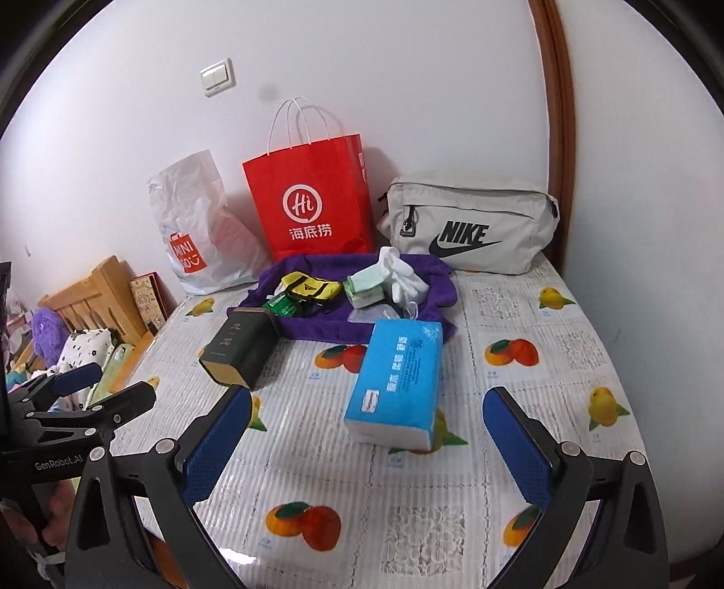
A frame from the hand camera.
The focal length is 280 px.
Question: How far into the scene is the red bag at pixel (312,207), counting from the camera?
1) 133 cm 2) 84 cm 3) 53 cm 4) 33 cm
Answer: 3

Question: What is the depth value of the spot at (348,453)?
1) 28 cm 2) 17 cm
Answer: 1

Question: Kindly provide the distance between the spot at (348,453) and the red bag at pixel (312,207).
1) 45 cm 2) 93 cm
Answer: 1

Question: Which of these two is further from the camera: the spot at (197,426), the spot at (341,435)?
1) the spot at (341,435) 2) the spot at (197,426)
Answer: 1

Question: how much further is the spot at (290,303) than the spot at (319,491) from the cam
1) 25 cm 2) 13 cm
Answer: 1

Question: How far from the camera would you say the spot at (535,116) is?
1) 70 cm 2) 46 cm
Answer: 2

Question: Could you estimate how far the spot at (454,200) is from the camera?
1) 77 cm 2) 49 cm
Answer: 2

